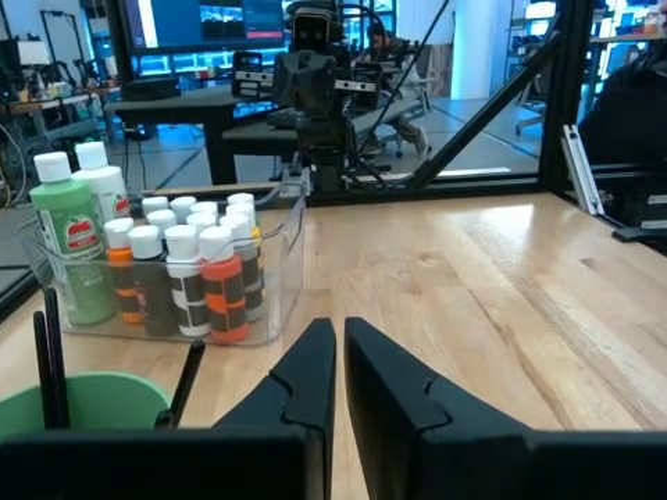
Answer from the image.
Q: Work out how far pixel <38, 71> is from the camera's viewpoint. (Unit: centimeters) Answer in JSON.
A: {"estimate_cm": 368.5}
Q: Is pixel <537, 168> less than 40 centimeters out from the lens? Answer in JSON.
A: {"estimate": false}
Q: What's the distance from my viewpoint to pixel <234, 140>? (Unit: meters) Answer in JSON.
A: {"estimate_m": 1.108}
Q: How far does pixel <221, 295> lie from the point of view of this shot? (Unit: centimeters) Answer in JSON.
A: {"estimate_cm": 37.0}
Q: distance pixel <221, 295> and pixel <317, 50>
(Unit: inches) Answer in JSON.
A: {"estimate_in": 13.6}
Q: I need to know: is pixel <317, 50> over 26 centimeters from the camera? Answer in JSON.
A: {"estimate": true}
